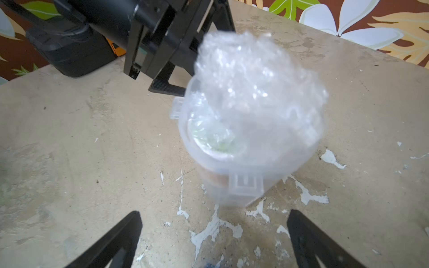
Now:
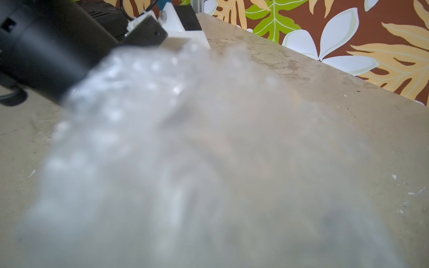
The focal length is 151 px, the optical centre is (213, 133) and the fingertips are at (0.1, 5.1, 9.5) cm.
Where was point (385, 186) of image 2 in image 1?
[388, 151]
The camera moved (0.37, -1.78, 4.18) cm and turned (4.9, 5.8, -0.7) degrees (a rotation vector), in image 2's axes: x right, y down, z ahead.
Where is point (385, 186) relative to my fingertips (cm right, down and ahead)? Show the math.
Match in image 1: (388, 151)
Lens distortion: small
Without the rotation = (388, 151) rotated by (-4.9, -5.8, 0.7) degrees = (358, 164)
Shift in x = 358 - 385 = -27 px
Pixels from centre = 358 - 213 = 145 px
Depth = (focal length * move right - pixels from centre * move ahead) / shift = (151 * 0.37 - 145 * 4.18) / (-27) = (55.87 - 606.1) / (-27) = -550.23 / (-27) = 20.4 cm
Right of the camera: about 23.4 cm
Down from the camera: about 6.7 cm
From the fingertips = (right, down, depth) - fingertips = (23.4, 6.7, 20.4) - (0.1, 5.1, 9.5) = (23.3, 1.6, 10.9) cm
Between the fingers? no
